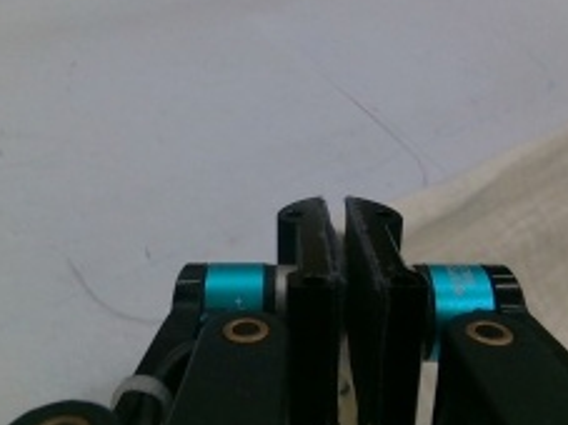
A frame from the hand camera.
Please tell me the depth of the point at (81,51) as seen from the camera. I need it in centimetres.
24.9 cm

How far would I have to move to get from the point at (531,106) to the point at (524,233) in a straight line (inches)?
3.9 in

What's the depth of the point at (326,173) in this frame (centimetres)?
21.8 cm

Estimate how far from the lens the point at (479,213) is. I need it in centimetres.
21.6 cm

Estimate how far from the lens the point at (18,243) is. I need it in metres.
0.171 m

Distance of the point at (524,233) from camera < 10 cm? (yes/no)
no

